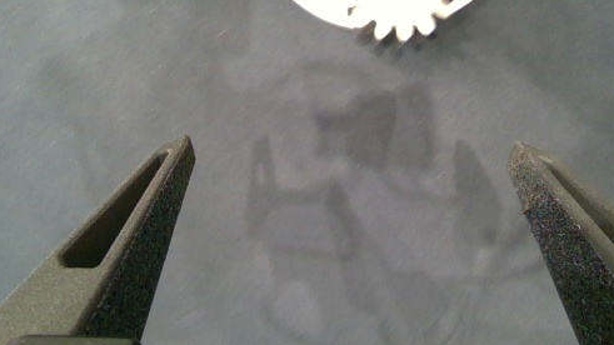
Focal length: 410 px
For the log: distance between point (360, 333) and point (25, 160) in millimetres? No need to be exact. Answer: roughly 213 mm
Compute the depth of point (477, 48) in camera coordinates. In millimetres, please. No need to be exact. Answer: roughly 201 mm
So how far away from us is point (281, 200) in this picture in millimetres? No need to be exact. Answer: roughly 222 mm
